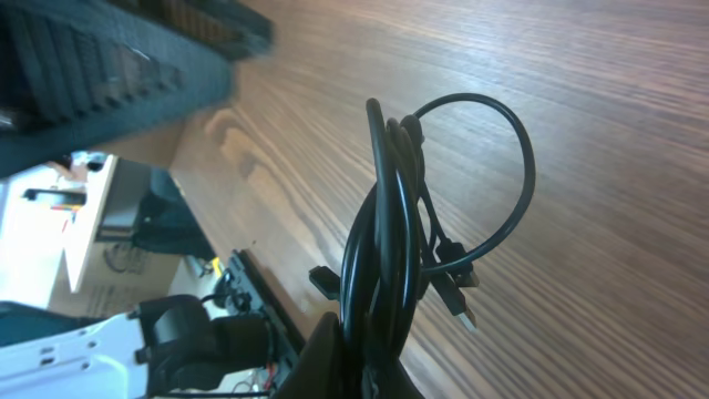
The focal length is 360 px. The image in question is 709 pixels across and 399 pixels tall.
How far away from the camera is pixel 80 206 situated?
188.0cm

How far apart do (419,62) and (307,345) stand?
338mm

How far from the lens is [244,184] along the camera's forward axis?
56.5 cm

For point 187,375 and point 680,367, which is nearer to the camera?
point 680,367

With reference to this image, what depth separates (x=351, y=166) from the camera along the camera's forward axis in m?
0.41

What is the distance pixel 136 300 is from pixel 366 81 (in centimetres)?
277.1

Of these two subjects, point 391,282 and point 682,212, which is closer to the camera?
point 391,282

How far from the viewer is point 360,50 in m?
0.42

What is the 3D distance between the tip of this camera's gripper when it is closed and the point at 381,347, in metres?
0.03

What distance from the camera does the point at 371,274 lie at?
8.8 centimetres

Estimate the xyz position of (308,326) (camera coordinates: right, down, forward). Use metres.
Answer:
(-0.050, 0.150, 0.421)

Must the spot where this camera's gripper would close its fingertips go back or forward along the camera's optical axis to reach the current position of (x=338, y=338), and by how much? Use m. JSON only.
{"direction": "back", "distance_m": 0.017}

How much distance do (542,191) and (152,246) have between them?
2.20 m

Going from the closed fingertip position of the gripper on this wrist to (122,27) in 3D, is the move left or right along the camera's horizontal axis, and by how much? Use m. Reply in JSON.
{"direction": "left", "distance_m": 0.060}

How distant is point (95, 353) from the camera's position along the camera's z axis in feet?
0.97

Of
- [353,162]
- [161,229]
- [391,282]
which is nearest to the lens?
[391,282]

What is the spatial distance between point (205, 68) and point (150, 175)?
2355 mm

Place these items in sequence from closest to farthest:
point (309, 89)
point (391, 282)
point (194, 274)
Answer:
point (391, 282) → point (309, 89) → point (194, 274)

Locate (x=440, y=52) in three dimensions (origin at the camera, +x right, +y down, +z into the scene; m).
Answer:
(0.086, -0.140, 0.342)

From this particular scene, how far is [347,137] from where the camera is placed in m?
0.41

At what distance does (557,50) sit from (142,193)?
7.776ft

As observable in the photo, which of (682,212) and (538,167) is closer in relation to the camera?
(682,212)

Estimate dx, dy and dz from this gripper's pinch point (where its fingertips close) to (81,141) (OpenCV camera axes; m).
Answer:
(-0.081, -0.052, 0.013)

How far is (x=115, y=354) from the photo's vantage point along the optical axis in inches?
11.75

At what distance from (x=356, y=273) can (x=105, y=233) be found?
2.55 m

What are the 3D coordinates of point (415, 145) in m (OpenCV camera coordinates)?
(0.020, -0.016, 0.110)

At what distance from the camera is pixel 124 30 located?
3.71 inches
